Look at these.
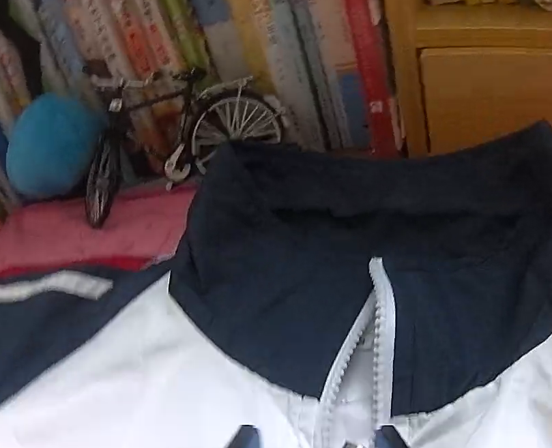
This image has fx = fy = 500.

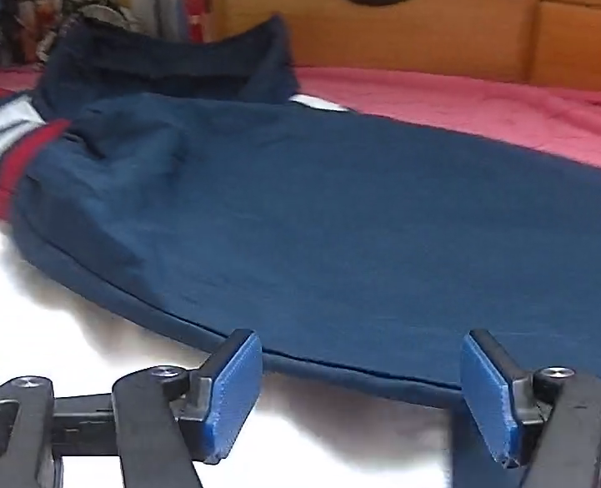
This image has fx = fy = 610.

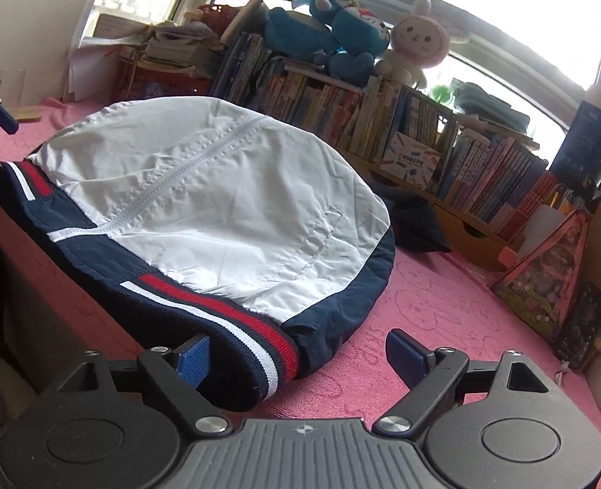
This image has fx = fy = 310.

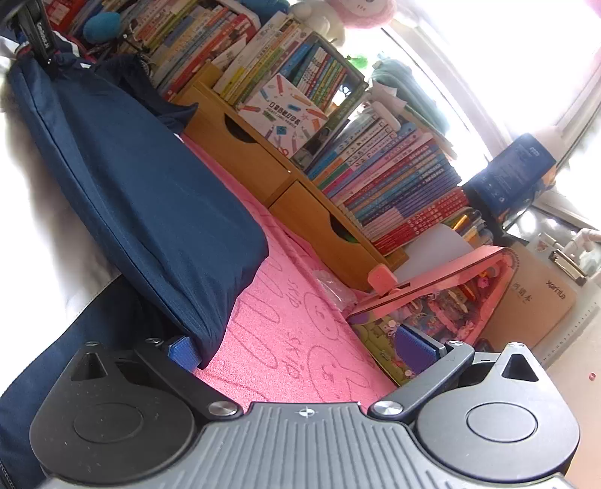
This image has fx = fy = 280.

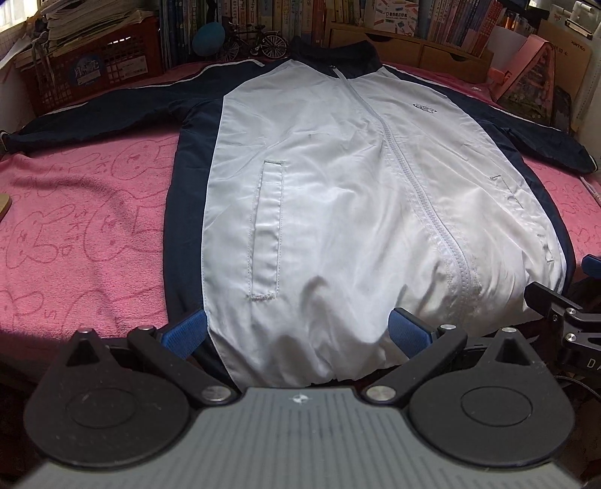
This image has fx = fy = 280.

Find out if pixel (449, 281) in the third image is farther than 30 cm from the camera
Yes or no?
yes
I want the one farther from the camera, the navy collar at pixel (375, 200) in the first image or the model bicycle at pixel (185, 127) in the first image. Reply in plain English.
Comparing how far the navy collar at pixel (375, 200) in the first image and the model bicycle at pixel (185, 127) in the first image are from the camera, the farther is the model bicycle.
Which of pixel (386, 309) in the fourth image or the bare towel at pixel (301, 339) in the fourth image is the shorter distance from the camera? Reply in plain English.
Between the bare towel at pixel (301, 339) in the fourth image and pixel (386, 309) in the fourth image, the nearer to the camera turns out to be the bare towel at pixel (301, 339) in the fourth image.
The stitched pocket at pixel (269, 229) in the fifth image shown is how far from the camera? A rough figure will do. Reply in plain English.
The camera is separated from the stitched pocket at pixel (269, 229) in the fifth image shown by 18 cm.
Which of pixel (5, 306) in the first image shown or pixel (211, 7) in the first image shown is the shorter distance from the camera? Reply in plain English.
Between pixel (211, 7) in the first image shown and pixel (5, 306) in the first image shown, the nearer to the camera turns out to be pixel (5, 306) in the first image shown.
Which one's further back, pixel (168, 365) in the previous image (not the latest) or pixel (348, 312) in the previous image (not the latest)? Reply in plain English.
Given pixel (168, 365) in the previous image (not the latest) and pixel (348, 312) in the previous image (not the latest), the farther one from the lens is pixel (348, 312) in the previous image (not the latest).
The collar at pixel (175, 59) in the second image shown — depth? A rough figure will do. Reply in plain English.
In camera coordinates, the collar at pixel (175, 59) in the second image shown has a depth of 44 cm.
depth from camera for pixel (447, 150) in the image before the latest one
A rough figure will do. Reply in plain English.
From the look of it, pixel (447, 150) in the image before the latest one is 48 cm from the camera.
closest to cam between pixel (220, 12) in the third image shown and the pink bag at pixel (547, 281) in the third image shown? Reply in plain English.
Between pixel (220, 12) in the third image shown and the pink bag at pixel (547, 281) in the third image shown, the one that comes first in depth is the pink bag at pixel (547, 281) in the third image shown.
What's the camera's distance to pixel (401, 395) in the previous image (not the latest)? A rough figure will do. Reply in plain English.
The image puts pixel (401, 395) in the previous image (not the latest) at a depth of 6 cm.
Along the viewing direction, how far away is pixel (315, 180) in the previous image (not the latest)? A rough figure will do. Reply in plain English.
The distance between the lens and pixel (315, 180) in the previous image (not the latest) is 46 cm.
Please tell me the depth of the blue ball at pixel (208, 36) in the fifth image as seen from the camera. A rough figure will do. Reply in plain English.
The blue ball at pixel (208, 36) in the fifth image sits 42 cm from the camera.
